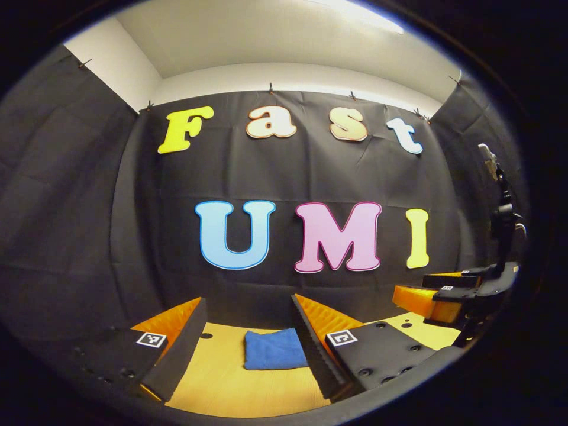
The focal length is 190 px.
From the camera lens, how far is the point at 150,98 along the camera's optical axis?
94.6cm

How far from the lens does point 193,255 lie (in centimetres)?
74.9

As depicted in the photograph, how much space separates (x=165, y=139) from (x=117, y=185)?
397 millimetres

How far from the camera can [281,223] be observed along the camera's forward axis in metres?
0.741

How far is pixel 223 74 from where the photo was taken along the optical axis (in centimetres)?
91.3

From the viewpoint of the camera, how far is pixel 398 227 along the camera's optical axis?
69.8cm

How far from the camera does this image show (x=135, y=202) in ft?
2.385

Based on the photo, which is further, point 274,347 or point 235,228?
point 235,228

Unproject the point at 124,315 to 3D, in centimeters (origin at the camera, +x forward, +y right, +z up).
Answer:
(49.5, -67.9, -53.7)

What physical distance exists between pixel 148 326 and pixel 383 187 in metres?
0.846

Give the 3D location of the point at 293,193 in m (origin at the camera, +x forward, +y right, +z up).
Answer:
(0.752, 0.041, 0.089)

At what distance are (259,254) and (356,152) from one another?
641 mm

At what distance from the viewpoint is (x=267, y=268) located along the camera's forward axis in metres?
0.722

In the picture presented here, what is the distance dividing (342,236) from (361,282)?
24.1cm

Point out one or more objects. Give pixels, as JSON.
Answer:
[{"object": "wooden tabletop", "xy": [229, 385]}]

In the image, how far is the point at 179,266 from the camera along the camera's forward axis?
2.450 ft

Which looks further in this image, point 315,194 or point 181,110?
point 181,110
